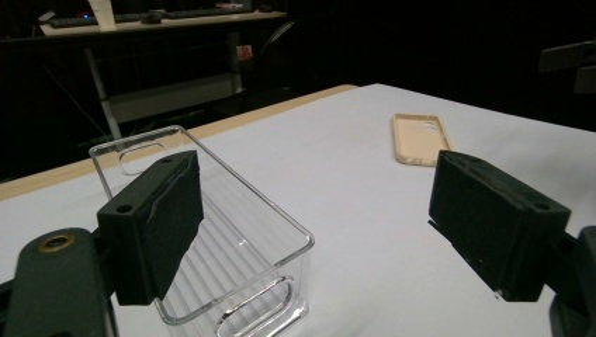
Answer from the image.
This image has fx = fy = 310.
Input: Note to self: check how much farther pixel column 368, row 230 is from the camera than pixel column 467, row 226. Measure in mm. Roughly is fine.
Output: approx. 227 mm
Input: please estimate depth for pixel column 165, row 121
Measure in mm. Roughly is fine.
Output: approx. 2131 mm
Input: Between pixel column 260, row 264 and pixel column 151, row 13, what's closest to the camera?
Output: pixel column 260, row 264
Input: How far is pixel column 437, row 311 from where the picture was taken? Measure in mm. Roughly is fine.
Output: approx. 236 mm
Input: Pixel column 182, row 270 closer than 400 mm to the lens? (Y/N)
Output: Y
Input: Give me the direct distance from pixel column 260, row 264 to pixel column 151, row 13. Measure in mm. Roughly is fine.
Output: approx. 1378 mm
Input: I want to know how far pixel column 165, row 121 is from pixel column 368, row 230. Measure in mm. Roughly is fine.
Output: approx. 2112 mm
